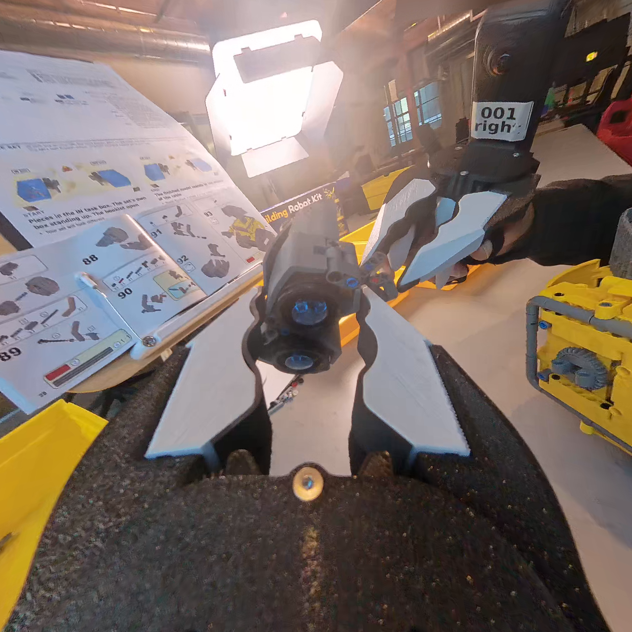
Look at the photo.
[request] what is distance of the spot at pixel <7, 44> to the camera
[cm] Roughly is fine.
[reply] The estimated depth of the spot at pixel <7, 44> from the camera is 205 cm.
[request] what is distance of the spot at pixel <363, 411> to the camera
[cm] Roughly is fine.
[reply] The estimated depth of the spot at pixel <363, 411> from the camera is 7 cm.
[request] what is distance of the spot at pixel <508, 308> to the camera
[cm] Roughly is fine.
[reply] The estimated depth of the spot at pixel <508, 308> from the camera is 38 cm.
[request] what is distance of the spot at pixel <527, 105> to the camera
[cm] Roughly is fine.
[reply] The estimated depth of the spot at pixel <527, 105> from the camera is 18 cm.
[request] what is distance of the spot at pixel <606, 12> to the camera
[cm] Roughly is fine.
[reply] The estimated depth of the spot at pixel <606, 12> from the camera is 374 cm.
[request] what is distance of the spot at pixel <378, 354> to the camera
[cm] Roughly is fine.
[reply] The estimated depth of the spot at pixel <378, 354> from the camera is 9 cm.
